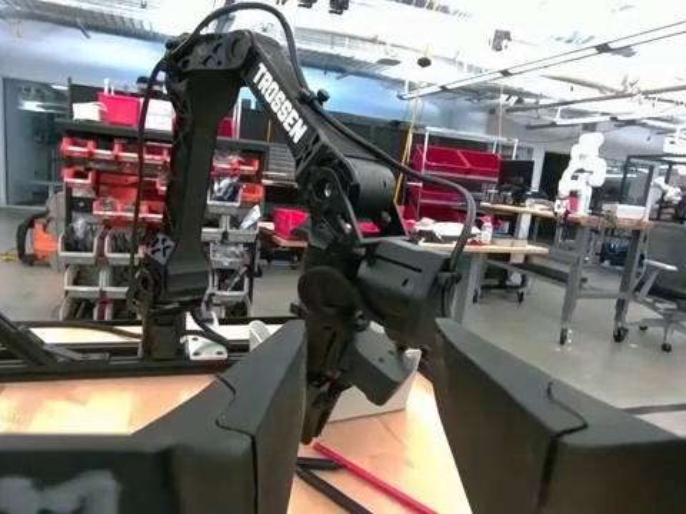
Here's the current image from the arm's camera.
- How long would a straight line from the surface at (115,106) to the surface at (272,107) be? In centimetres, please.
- ~198.7 centimetres
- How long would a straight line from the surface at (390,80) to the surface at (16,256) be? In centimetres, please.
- ~440.1 centimetres
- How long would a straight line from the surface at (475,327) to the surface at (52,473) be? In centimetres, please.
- ~393.2 centimetres
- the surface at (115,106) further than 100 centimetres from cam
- yes
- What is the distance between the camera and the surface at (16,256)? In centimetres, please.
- 385.7 centimetres from the camera.
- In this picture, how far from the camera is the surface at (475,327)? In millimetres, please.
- Close to 3773 millimetres.
